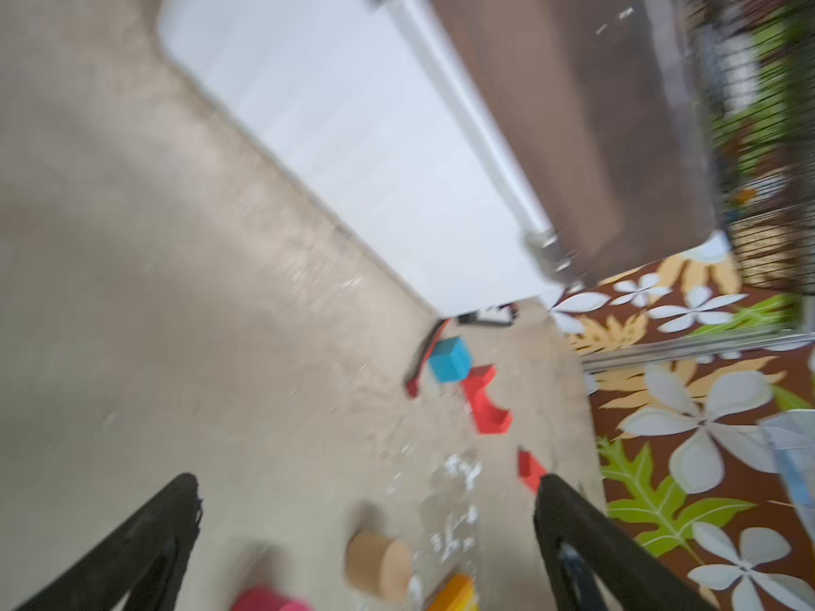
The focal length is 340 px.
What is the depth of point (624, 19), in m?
0.151
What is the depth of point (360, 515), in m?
0.225
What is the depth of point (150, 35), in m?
0.200
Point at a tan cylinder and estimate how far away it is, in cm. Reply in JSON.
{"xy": [378, 556], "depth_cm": 19.5}
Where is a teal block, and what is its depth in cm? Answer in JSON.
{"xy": [449, 359], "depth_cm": 31.7}
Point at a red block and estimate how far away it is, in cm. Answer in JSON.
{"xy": [493, 421], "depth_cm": 35.9}
